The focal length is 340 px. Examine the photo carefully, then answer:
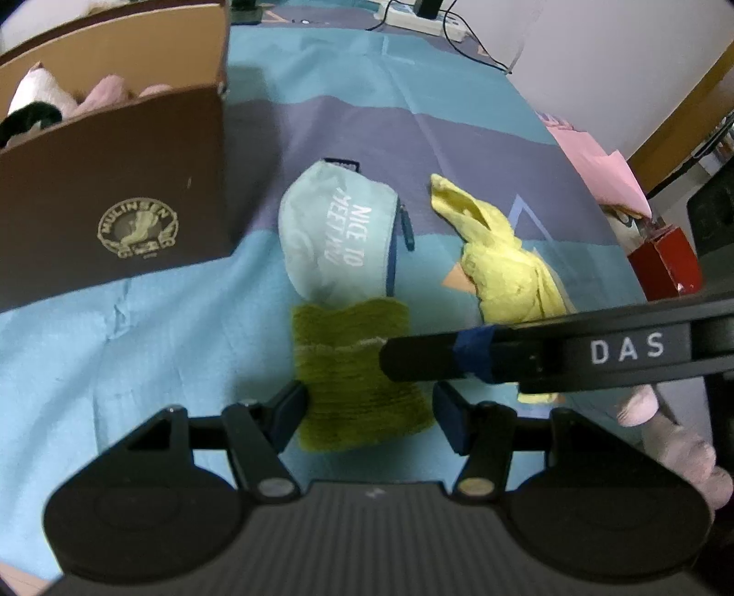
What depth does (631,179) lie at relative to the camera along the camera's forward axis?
579 millimetres

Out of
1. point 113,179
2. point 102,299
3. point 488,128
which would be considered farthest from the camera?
point 488,128

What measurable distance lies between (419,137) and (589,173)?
1.384ft

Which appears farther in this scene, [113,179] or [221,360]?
[221,360]

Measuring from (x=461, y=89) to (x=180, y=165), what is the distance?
39.8cm

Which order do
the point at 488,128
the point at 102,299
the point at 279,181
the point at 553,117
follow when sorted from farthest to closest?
1. the point at 553,117
2. the point at 488,128
3. the point at 279,181
4. the point at 102,299

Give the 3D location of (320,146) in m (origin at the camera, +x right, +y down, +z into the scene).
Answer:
(-0.043, -0.123, 0.246)

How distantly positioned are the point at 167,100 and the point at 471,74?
0.48 meters

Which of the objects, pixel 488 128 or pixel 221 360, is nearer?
pixel 221 360

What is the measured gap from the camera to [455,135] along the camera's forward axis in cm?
31.3

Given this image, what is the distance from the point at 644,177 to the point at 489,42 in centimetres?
100.0

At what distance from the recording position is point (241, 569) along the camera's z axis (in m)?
0.03

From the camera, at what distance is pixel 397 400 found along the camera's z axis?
0.507 ft

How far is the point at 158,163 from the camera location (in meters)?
0.11

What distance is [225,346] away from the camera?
161mm

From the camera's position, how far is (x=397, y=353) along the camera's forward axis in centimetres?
13.7

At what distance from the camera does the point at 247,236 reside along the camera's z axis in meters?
0.19

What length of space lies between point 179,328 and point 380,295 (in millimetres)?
111

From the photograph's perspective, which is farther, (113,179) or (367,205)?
(367,205)

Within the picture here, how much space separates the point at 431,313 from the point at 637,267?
39.4cm

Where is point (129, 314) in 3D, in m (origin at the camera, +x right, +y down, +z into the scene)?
(-0.134, 0.006, 0.151)

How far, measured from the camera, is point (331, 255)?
0.621 ft

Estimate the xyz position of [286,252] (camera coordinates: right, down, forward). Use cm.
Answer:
(-4.7, -2.7, 17.5)
